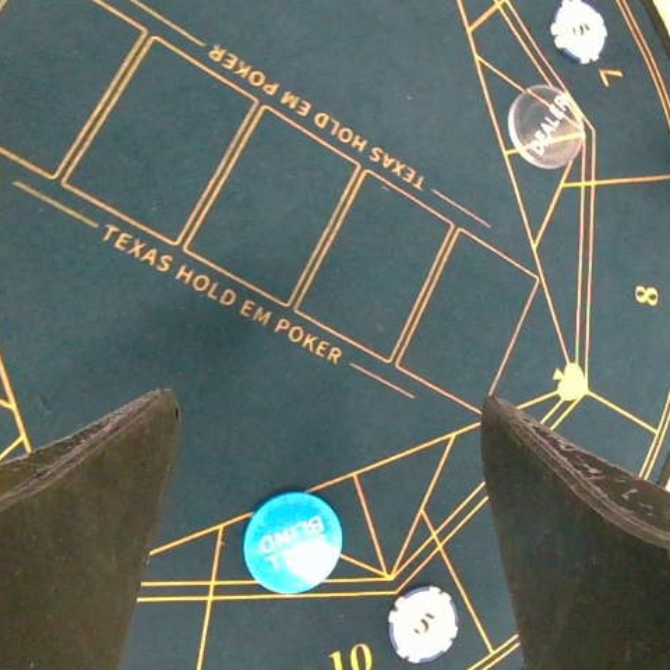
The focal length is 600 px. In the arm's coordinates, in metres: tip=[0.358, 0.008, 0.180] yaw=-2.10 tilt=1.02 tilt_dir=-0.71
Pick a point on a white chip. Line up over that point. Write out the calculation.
White chip: pixel (425, 627)
Where the gripper would land: (249, 406)
Offset right in the image ≈ 0.097 m
Offset up in the image ≈ -0.118 m
Image right, in the arm's axes = (cos(yaw), sin(yaw)) = (cos(-2.10), sin(-2.10)) = (-0.505, -0.863)
Image up, in the arm's axes = (-sin(yaw), cos(yaw)) = (0.863, -0.505)
Move = offset right × image right + offset up × image up = 0.097 × (-0.505, -0.863) + (-0.118) × (0.863, -0.505) = (-0.151, -0.024) m
New position = tip + move = (0.358, 0.008) + (-0.151, -0.024) = (0.207, -0.016) m
Length of the move = √((-0.151)² + (-0.024)²) = 0.153 m
Lined up before moving (within 0.02 m)? 0.153 ≥ 0.02, so no
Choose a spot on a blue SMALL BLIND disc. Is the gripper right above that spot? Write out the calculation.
Blue SMALL BLIND disc: pixel (293, 538)
Where the gripper would land: (249, 406)
Offset right in the image ≈ 0.023 m
Offset up in the image ≈ -0.065 m
Image right, in the arm's axes = (cos(yaw), sin(yaw)) = (cos(-2.10), sin(-2.10)) = (-0.505, -0.863)
Image up, in the arm's axes = (-sin(yaw), cos(yaw)) = (0.863, -0.505)
Move = offset right × image right + offset up × image up = 0.023 × (-0.505, -0.863) + (-0.065) × (0.863, -0.505) = (-0.068, 0.013) m
New position = tip + move = (0.358, 0.008) + (-0.068, 0.013) = (0.290, 0.021) m
Length of the move = √((-0.068)² + 0.013²) = 0.069 m
Lined up (within 0.02 m)? 0.069 ≥ 0.02, so no
